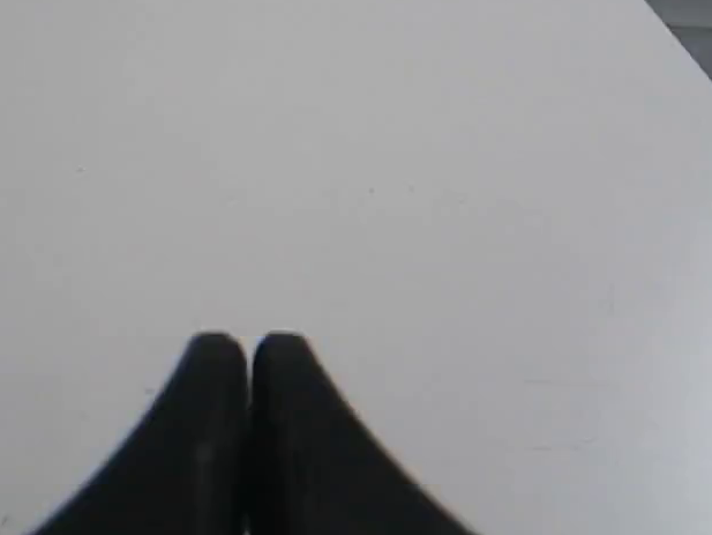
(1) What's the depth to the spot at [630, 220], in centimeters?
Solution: 50.1 cm.
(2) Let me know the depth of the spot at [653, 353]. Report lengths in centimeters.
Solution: 42.5 cm.
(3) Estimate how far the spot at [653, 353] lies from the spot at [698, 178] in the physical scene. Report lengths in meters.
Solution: 0.154 m.
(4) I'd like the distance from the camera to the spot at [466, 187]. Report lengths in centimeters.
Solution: 49.2 cm.
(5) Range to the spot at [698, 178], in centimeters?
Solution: 54.4 cm.
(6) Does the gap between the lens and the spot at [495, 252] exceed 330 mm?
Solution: Yep.
